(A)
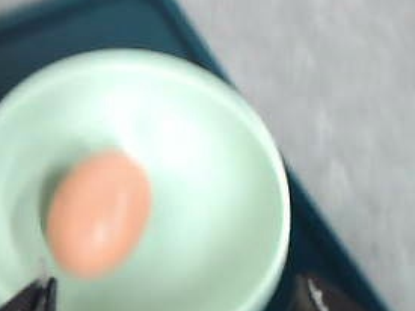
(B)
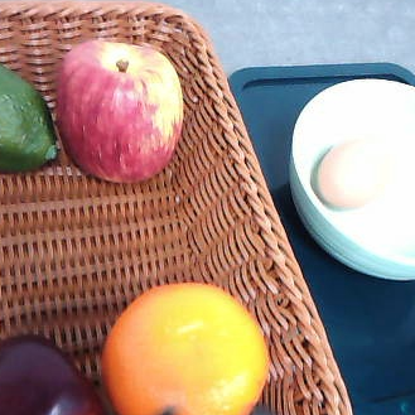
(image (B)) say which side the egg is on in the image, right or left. Right.
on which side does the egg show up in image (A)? Left.
